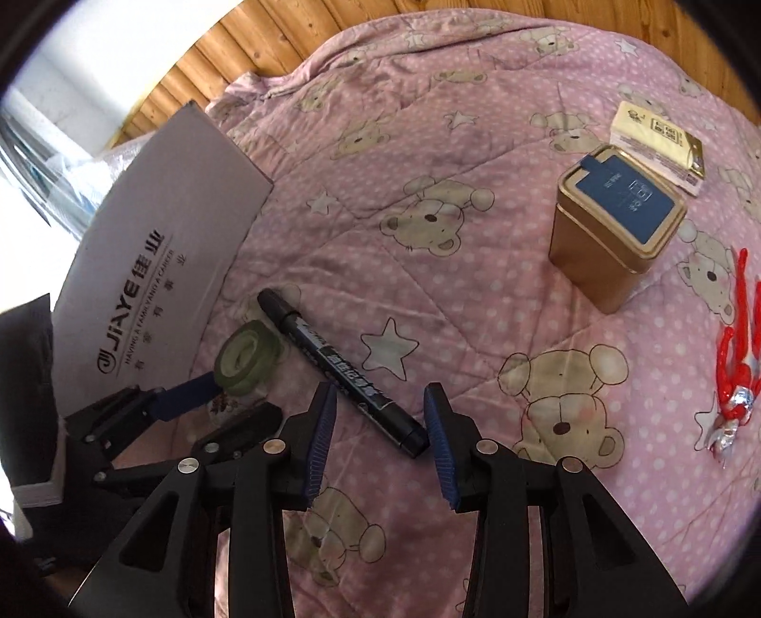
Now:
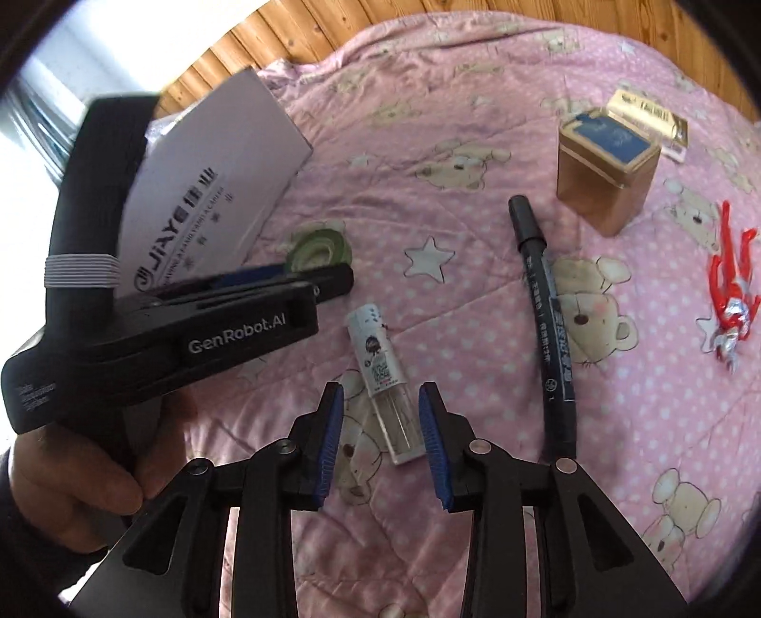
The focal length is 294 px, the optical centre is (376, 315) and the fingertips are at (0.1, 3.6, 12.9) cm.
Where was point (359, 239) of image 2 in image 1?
[315, 315]
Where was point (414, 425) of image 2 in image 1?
[375, 528]
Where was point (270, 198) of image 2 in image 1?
[227, 252]
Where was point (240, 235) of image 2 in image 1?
[198, 299]
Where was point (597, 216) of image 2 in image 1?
[597, 288]
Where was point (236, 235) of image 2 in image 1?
[191, 303]
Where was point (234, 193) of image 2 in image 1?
[185, 254]
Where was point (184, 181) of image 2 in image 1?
[131, 250]
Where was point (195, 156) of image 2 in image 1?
[141, 216]
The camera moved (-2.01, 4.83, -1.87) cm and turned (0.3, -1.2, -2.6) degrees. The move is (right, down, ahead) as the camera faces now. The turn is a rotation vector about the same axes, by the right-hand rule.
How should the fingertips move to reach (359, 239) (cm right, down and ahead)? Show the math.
In image 1: (315, 315)
Lens distortion: small
Without the rotation = (315, 315) rotated by (-0.3, 1.2, 2.6) degrees = (321, 314)
Disparity in y = 314 - 239 = 75 px
Pixels from centre = 314 - 315 = -1 px
Depth = (focal length × move down - pixels from centre × move ahead) / disparity = (294 × 4.83 - (-1) × (-1.87)) / 75 = (1420.02 - 1.87) / 75 = 1418.15 / 75 = 18.9 cm
Right of the camera = (x - centre x) × depth / focal length = (359 - 376) × 18.9 / 294 = -1.1 cm
Down from the camera = (y - centre y) × depth / focal length = (239 - 315) × 18.9 / 294 = -4.9 cm
Offset = (right, down, depth) - fingertips = (-1.1, -4.9, 18.9) - (0.1, 3.6, 12.9) = (-1.2, -8.5, 6.0) cm
Would closing now pinch that exact spot? no
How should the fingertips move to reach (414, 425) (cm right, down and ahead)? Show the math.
In image 1: (375, 528)
Lens distortion: too large to triangulate
Depth by eye ≈ 12.6 cm
Right of the camera ≈ 1.7 cm
Down from the camera ≈ 5.0 cm
Offset = (right, down, depth) - fingertips = (1.7, 5.0, 12.6) - (0.1, 3.6, 12.9) = (1.6, 1.4, -0.3) cm
Would closing now pinch that exact spot? maybe
